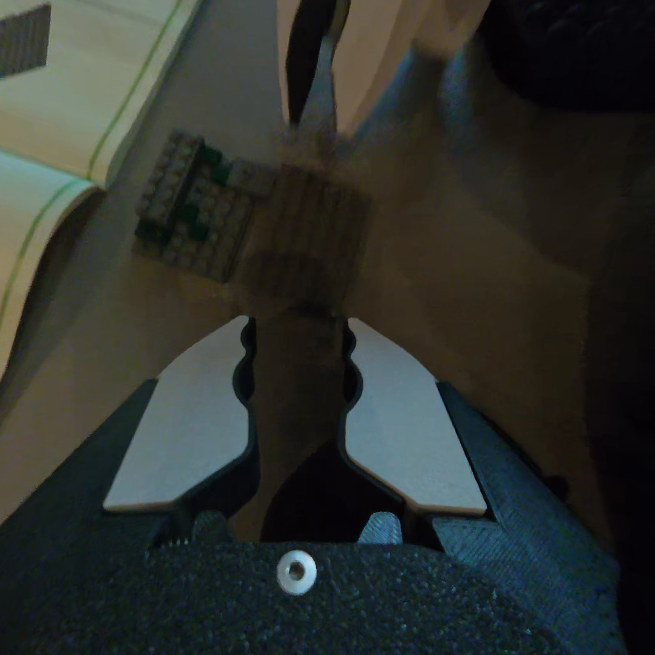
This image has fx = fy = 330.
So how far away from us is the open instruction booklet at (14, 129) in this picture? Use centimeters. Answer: 16.0
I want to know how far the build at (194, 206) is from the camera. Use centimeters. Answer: 16.4
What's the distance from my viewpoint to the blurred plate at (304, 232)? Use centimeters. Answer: 17.3
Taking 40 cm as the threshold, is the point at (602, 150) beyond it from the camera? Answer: Nope
